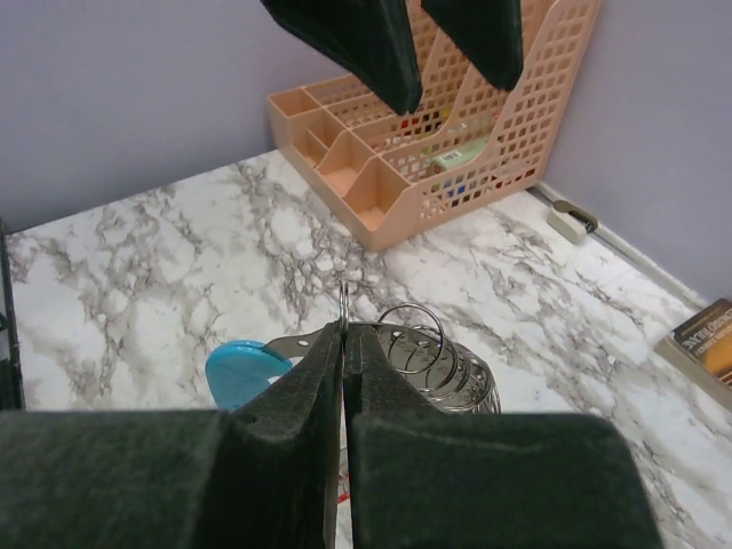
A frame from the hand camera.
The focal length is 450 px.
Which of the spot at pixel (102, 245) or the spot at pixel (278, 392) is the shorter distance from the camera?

The spot at pixel (278, 392)

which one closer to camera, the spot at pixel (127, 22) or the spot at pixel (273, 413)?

The spot at pixel (273, 413)

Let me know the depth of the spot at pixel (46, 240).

Approx. 62.8 cm

